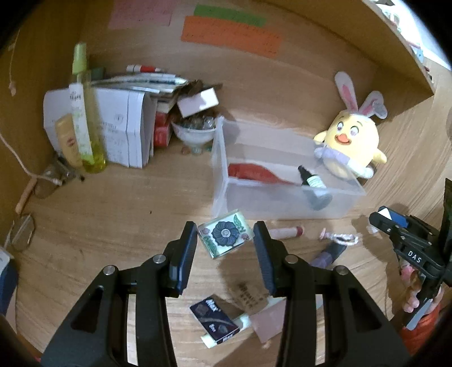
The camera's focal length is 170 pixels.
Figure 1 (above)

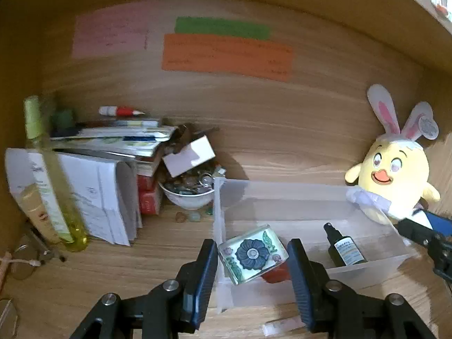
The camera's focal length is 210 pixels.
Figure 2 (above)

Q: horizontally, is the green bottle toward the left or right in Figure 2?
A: right
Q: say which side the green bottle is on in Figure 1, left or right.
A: left
